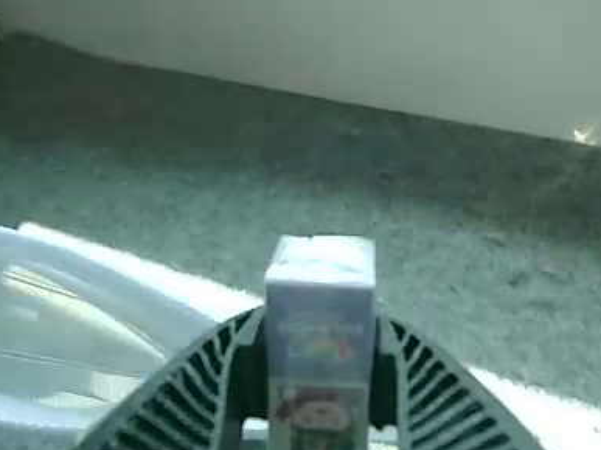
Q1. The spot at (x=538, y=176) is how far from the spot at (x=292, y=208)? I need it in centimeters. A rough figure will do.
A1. They're about 16 cm apart.

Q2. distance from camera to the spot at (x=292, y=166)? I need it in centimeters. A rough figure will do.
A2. About 50 cm from the camera.

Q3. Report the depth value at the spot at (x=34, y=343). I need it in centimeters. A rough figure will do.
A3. 19 cm from the camera.

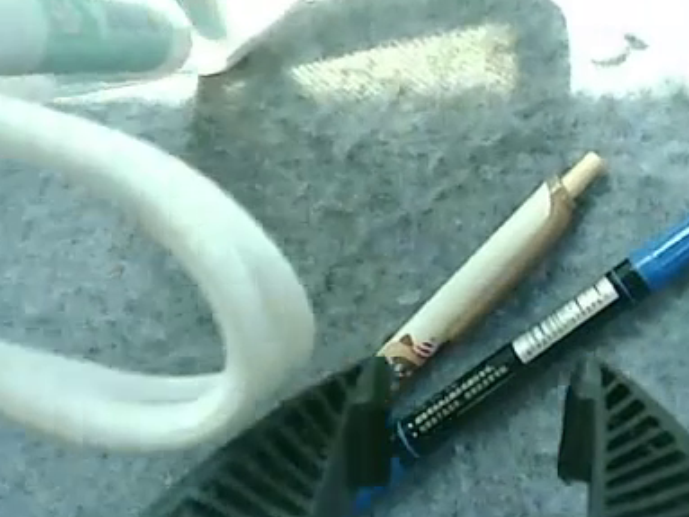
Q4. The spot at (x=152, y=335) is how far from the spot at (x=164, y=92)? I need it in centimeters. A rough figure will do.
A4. They're about 8 cm apart.

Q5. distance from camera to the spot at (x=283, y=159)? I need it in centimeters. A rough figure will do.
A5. About 25 cm from the camera.

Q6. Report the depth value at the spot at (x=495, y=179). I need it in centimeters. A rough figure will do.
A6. 22 cm from the camera.

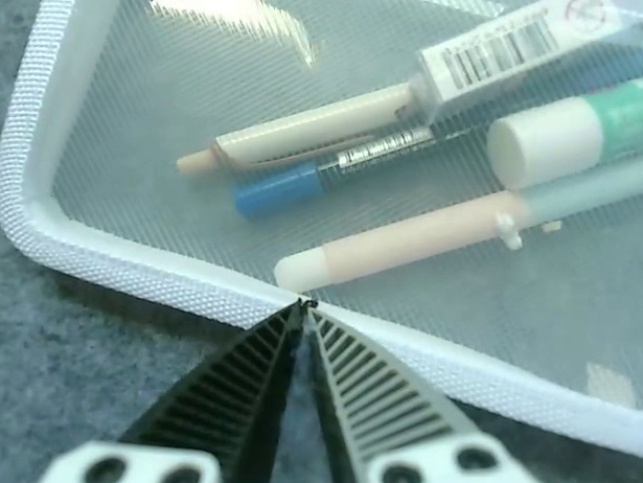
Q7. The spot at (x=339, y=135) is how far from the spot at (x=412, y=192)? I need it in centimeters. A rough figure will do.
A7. They're about 3 cm apart.

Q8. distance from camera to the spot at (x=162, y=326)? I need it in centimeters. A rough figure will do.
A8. About 15 cm from the camera.

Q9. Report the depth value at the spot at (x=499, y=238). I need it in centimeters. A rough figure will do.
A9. 15 cm from the camera.

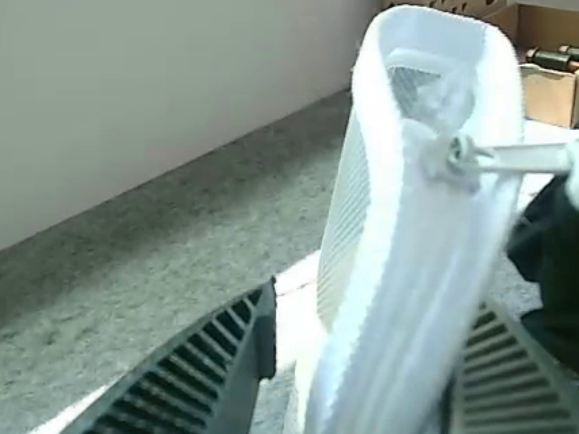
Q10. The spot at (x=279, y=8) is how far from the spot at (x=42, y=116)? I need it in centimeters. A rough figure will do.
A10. They're about 25 cm apart.

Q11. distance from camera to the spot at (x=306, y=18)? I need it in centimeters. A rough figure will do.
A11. About 62 cm from the camera.

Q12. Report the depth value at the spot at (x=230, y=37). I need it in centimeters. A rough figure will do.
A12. 57 cm from the camera.

